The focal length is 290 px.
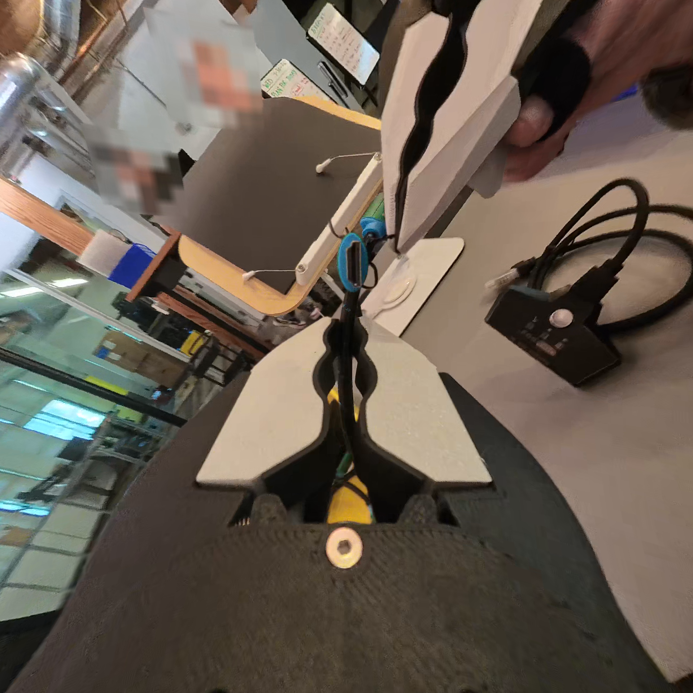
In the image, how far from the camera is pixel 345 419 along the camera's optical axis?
12.7 centimetres

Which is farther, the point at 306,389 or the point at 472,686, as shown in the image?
the point at 306,389

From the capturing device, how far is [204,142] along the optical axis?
376.6cm

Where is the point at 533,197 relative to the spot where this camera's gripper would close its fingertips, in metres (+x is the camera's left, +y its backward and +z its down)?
(-0.255, -0.254, -0.192)

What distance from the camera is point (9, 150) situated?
2129 mm

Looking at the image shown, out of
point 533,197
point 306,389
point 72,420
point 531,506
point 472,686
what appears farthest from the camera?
point 72,420

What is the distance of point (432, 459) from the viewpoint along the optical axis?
67 millimetres

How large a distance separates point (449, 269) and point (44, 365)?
1803 millimetres

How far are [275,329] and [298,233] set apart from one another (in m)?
3.19

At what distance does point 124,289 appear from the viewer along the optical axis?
3.42 m

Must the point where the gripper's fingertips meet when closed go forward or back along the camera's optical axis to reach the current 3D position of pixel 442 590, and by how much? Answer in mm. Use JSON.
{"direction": "back", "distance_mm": 98}

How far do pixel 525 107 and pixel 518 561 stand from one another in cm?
15.3

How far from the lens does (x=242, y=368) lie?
2.19 meters

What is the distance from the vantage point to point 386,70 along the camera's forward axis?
5.42 inches

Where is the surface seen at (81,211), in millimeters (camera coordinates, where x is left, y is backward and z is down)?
(2876, -3150, -1461)

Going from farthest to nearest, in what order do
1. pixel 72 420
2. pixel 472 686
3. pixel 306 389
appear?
pixel 72 420
pixel 306 389
pixel 472 686

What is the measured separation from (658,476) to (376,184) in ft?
1.36

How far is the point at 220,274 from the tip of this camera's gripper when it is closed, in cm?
35.1

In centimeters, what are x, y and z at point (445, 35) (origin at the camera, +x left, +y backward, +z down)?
(-4.0, -11.7, -12.5)

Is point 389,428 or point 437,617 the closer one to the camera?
point 437,617

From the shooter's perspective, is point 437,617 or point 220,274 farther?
point 220,274

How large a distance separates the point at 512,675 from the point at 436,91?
0.581 ft

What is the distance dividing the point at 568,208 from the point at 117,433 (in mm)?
5042

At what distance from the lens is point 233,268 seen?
423mm

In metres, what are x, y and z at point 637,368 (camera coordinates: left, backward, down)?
(-0.219, -0.219, 0.016)

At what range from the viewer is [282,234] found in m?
0.42

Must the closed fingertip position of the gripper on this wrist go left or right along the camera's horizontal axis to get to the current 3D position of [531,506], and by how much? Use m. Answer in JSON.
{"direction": "right", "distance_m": 0.037}
